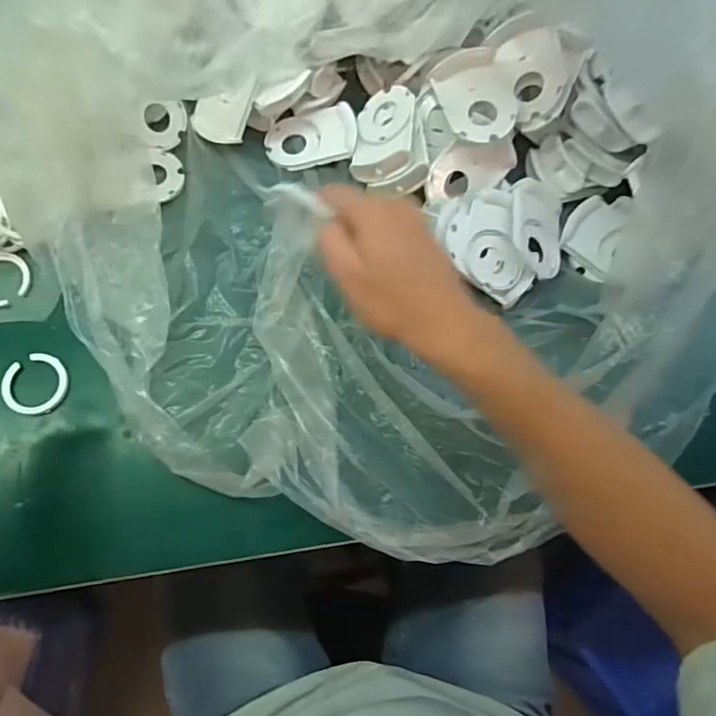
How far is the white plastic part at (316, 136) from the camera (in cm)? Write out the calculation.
Opposite edges: (265, 153), (357, 126)
Physical size ≈ 8.9 cm
Size in pixels = √((357 - 265)² + (153 - 126)²) = 96 px
Focal length ≈ 520 px
Distance = focal length × physical size / size in pixels = 520 × 8.9 / 96 = 48.2 cm
